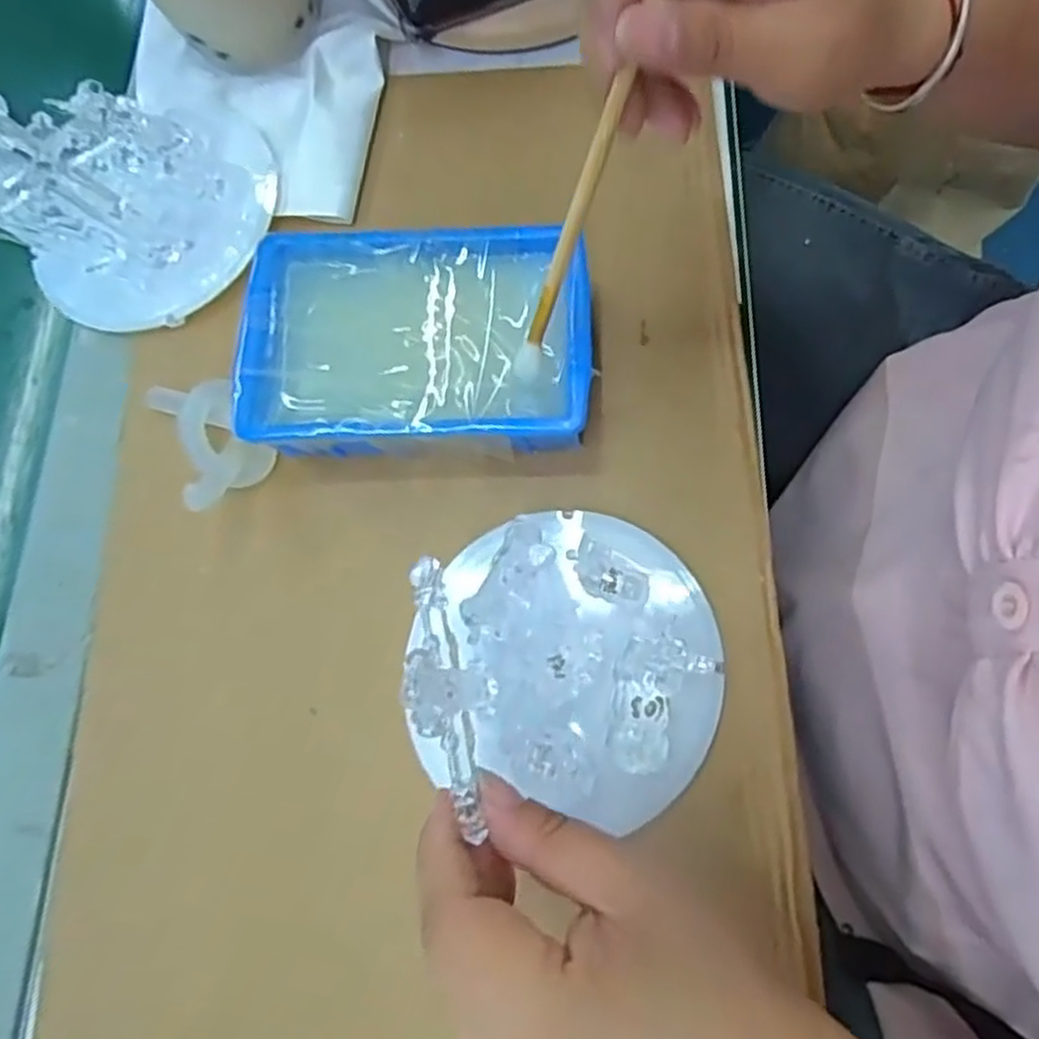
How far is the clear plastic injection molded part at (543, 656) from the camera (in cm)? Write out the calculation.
Edge pixels: (596, 513), (596, 830)
True span ≈ 12.8 cm
Span in the image = 830 − 513 = 317 px
Focal length ≈ 770 px
Depth = focal length × true span ÷ span in the image = 770 × 12.8 ÷ 317 = 31.1 cm
